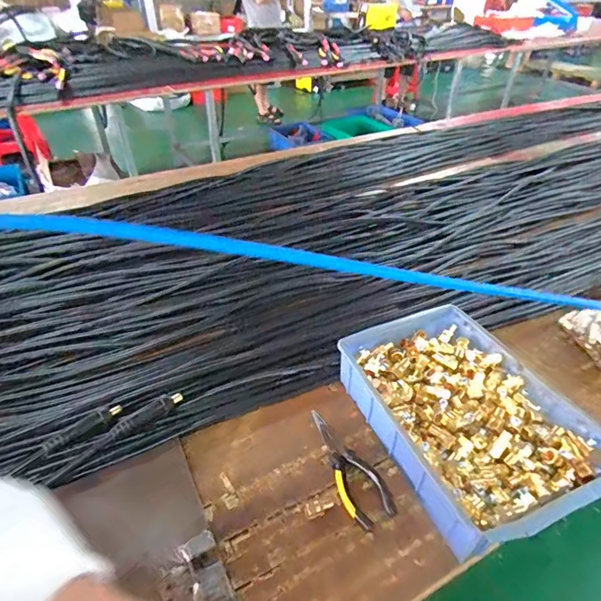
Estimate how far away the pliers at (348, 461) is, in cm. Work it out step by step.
Edge pixels: (320, 415), (387, 515)
True span across the line of sight: about 14.6 cm
Apparent span = sqrt((387 - 320)^2 + (515 - 415)^2) = 120 px
Focal length: about 430 px
Depth = focal length * true span / apparent span = 430 * 14.6 / 120 = 52.3 cm
